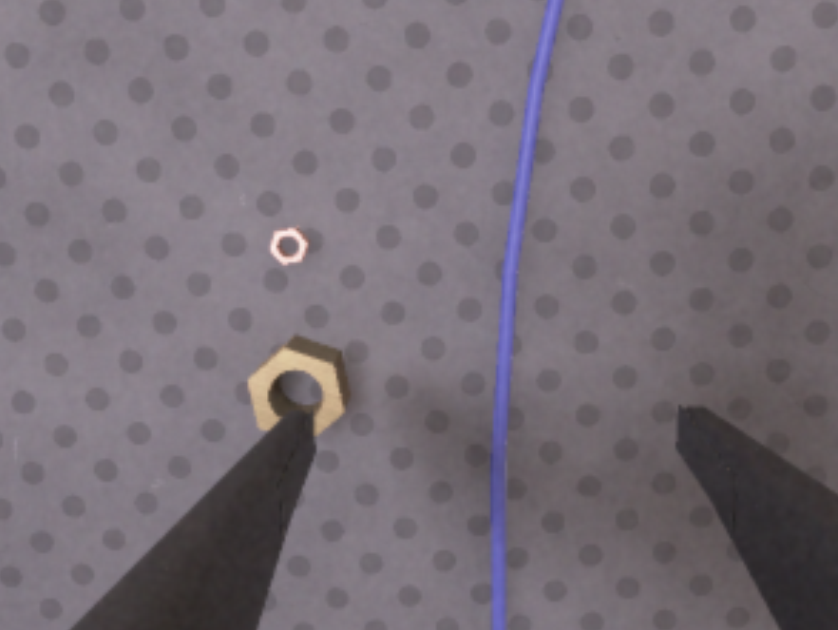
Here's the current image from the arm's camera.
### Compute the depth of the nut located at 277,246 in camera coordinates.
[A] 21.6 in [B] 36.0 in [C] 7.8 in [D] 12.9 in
[C]

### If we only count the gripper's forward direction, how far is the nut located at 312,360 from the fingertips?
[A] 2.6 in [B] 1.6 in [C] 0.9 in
[B]

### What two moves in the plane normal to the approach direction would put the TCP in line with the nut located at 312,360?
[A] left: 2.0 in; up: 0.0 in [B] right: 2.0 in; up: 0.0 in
[A]

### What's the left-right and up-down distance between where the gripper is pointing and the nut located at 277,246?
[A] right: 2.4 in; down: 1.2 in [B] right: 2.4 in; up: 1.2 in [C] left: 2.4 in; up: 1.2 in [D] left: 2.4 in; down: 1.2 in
[C]

